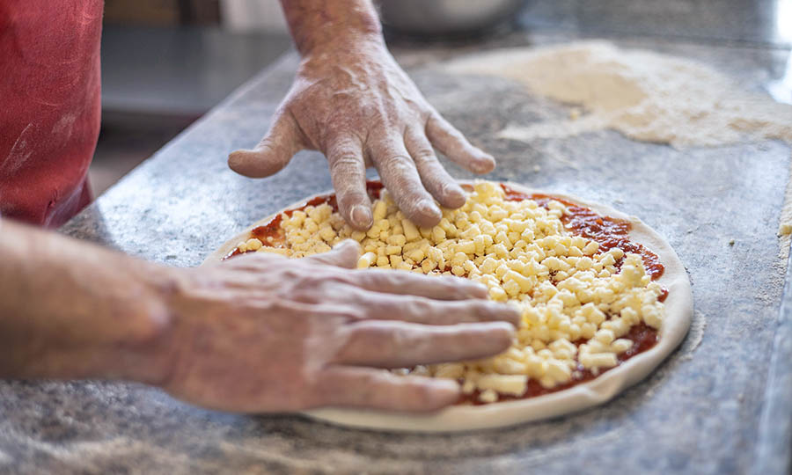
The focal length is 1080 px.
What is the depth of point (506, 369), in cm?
58.5
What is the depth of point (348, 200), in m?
0.695
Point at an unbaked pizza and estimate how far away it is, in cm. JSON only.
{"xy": [527, 266], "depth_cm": 66.0}
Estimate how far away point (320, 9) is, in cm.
81.9
